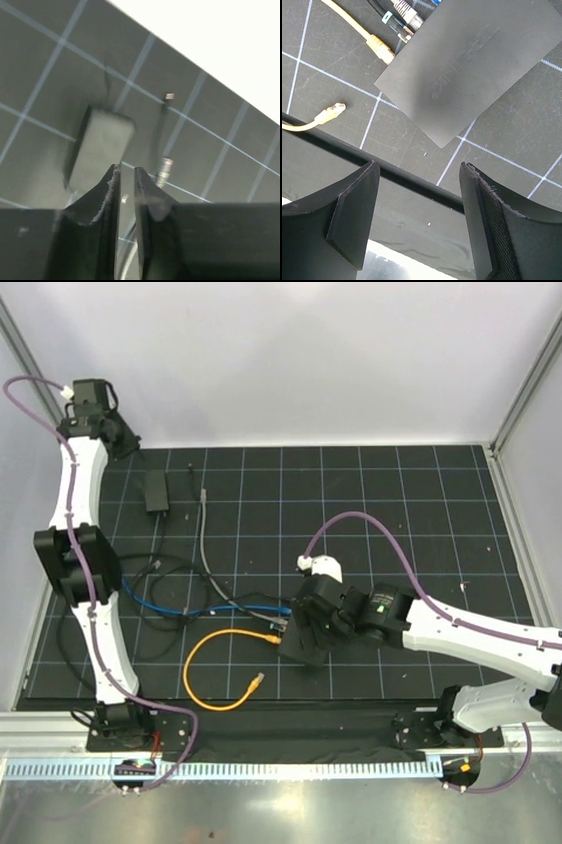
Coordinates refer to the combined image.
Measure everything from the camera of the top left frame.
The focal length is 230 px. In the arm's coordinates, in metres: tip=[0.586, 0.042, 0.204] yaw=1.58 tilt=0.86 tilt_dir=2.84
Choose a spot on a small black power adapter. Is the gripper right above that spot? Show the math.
Small black power adapter: pixel (99, 145)
Spot straight below the gripper: (83, 145)
Offset right in the picture ≈ 0.024 m
Offset up in the picture ≈ -0.001 m
Picture right, in the arm's axes = (cos(yaw), sin(yaw)) = (cos(1.58), sin(1.58)) = (-0.009, 1.000)
Picture up, in the arm's axes = (-sin(yaw), cos(yaw)) = (-1.000, -0.009)
Move = offset right × picture right + offset up × picture up = 0.024 × (-0.009, 1.000) + (-0.001) × (-1.000, -0.009) = (0.001, 0.024) m
Goal = tip + move = (0.586, 0.042) + (0.001, 0.024) = (0.587, 0.066) m
Distance to move = √(0.001² + 0.024²) = 0.024 m
Lined up (within 0.02 m)? 0.024 ≥ 0.02, so no
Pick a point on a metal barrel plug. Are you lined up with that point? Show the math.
Metal barrel plug: pixel (164, 170)
Spot straight below the gripper: (83, 145)
Offset right in the picture ≈ 0.128 m
Offset up in the picture ≈ -0.042 m
Picture right, in the arm's axes = (cos(yaw), sin(yaw)) = (cos(1.58), sin(1.58)) = (-0.009, 1.000)
Picture up, in the arm's axes = (-sin(yaw), cos(yaw)) = (-1.000, -0.009)
Move = offset right × picture right + offset up × picture up = 0.128 × (-0.009, 1.000) + (-0.042) × (-1.000, -0.009) = (0.041, 0.128) m
Goal = tip + move = (0.586, 0.042) + (0.041, 0.128) = (0.627, 0.170) m
Distance to move = √(0.041² + 0.128²) = 0.134 m
Lined up (within 0.02 m)? 0.134 ≥ 0.02, so no
